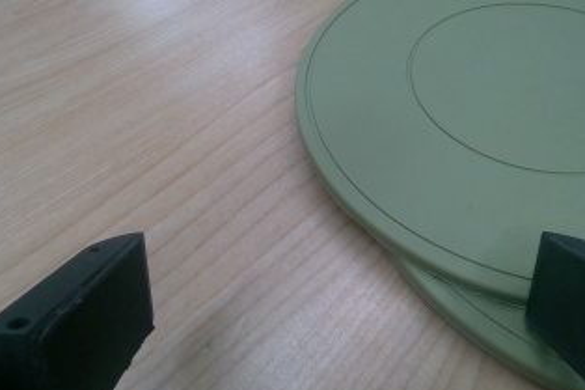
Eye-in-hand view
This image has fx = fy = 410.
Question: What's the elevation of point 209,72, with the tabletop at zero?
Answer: 0.0 cm

